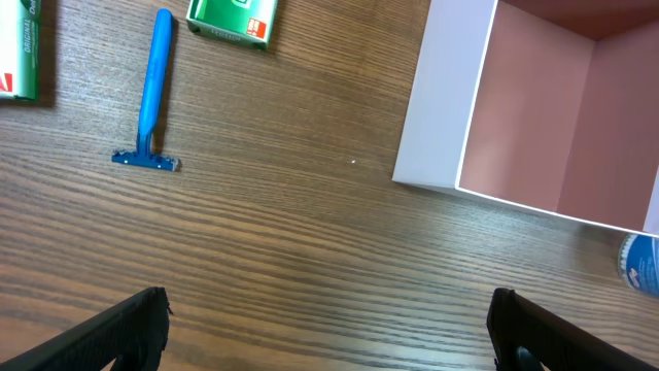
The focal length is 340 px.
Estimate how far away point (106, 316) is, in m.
0.073
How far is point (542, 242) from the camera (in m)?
0.340
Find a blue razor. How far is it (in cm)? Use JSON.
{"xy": [142, 159], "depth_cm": 23.9}
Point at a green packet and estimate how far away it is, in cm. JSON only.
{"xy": [22, 61], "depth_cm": 20.8}
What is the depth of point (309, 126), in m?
0.275
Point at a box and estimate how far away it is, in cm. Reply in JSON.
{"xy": [237, 21], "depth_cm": 23.2}
